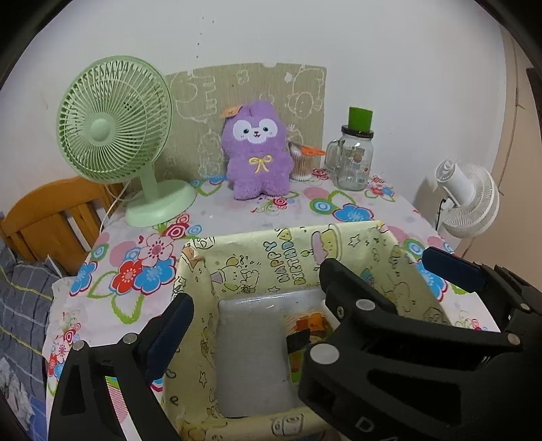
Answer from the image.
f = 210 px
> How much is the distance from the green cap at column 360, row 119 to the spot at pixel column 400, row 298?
354 millimeters
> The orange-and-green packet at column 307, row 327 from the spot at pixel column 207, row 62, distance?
520 millimeters
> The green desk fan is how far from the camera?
206 millimeters
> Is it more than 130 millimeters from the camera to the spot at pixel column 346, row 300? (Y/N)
N
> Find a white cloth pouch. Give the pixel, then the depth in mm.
no white cloth pouch in view
